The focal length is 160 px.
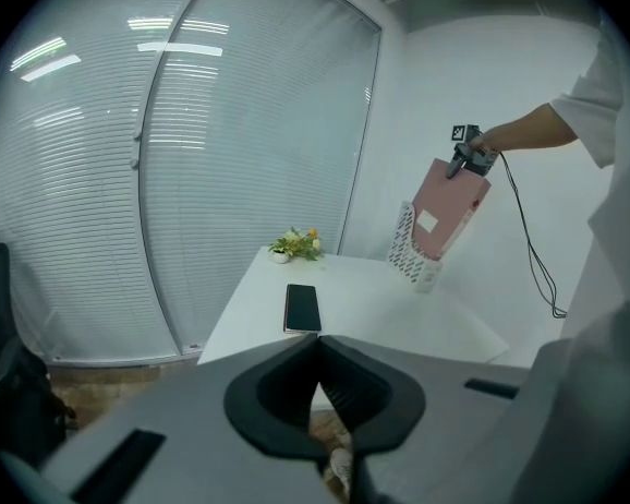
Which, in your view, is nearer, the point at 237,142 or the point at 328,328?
the point at 328,328

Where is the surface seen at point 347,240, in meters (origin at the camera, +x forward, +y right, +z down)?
(1.100, 0.218, -0.079)

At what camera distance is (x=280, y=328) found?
30.6cm

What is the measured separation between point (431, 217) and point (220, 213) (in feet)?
2.80

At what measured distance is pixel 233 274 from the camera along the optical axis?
2.626 feet

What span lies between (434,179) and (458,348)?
56.5 cm

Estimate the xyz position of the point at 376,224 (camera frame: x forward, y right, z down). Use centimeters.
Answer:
(117.7, 45.9, -21.1)

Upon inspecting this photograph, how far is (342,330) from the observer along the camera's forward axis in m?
0.33

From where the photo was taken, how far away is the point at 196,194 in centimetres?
58.7

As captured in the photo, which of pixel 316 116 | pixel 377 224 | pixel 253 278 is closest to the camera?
pixel 253 278

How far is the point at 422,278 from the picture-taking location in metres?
0.52

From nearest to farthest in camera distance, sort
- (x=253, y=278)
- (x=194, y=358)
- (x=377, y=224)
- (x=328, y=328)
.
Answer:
(x=328, y=328)
(x=253, y=278)
(x=194, y=358)
(x=377, y=224)

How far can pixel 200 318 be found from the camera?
77.2 cm

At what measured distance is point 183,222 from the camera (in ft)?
1.94

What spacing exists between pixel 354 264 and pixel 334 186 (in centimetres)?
50.5

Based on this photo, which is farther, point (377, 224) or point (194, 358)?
point (377, 224)

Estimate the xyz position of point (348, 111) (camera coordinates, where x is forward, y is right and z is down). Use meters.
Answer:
(0.775, 0.186, -0.808)

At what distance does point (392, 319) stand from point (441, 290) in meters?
0.38

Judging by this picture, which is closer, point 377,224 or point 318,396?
point 318,396

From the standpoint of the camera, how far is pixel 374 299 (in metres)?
0.46

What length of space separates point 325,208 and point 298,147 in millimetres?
368

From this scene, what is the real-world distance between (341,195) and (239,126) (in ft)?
2.17

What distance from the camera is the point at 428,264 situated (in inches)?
19.83
